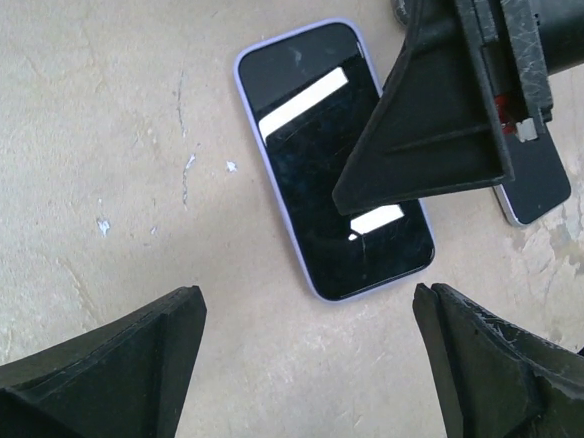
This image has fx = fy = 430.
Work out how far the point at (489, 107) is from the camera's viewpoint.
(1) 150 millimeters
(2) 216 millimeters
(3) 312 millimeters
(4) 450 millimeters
(1) 150 millimeters
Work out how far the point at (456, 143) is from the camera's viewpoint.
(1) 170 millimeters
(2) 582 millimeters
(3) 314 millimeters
(1) 170 millimeters
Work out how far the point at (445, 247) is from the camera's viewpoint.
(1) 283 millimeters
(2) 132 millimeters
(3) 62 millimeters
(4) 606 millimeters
(1) 283 millimeters
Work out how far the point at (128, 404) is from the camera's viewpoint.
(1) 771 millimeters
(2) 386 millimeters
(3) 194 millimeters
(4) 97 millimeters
(4) 97 millimeters
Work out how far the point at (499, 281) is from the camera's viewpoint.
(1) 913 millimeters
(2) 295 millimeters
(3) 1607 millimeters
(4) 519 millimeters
(2) 295 millimeters
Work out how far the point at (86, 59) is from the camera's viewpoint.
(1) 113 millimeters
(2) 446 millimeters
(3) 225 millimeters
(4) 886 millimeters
(3) 225 millimeters
